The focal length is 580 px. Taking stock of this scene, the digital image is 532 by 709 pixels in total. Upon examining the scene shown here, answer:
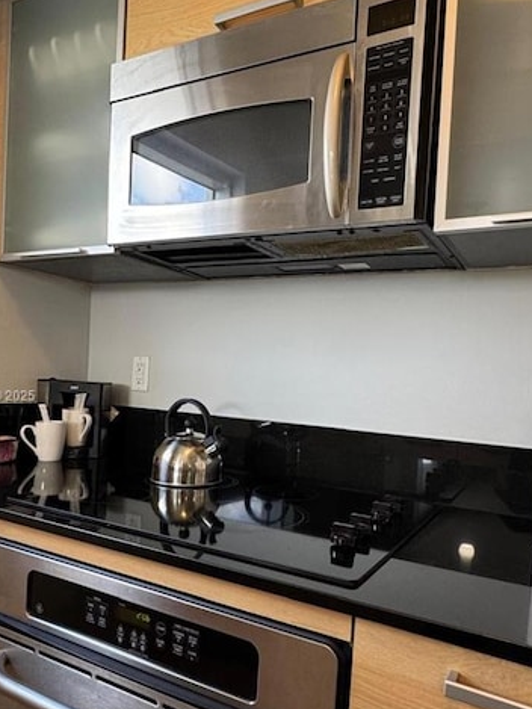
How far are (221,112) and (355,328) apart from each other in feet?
1.91

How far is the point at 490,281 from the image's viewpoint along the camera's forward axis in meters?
1.29

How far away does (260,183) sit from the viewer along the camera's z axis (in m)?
1.17

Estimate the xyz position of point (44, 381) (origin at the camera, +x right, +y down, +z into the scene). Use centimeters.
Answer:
(-68, 9, 188)

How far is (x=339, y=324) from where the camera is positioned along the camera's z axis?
1.49 m

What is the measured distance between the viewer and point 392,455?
1.37 m

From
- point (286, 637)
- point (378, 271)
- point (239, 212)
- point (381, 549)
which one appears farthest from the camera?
point (378, 271)

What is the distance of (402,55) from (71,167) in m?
0.92

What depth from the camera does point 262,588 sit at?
0.80 m

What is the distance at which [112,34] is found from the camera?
4.89 ft

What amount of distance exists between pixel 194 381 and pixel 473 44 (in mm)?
1120

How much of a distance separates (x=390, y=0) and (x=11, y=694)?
141 cm

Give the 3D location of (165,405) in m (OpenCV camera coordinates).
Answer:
(-0.30, 0.16, 1.81)

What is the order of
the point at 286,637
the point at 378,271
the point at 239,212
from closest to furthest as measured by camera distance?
the point at 286,637 → the point at 239,212 → the point at 378,271

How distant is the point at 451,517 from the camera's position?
1179 millimetres

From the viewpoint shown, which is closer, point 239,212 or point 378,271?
point 239,212

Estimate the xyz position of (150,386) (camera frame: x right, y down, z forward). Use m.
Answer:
(-0.35, 0.11, 1.85)

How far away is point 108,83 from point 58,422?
2.97 ft

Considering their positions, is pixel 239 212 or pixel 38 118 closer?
pixel 239 212

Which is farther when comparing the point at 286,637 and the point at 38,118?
the point at 38,118

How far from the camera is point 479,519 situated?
3.85 feet

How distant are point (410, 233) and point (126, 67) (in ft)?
2.49

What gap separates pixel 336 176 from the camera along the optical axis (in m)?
1.06
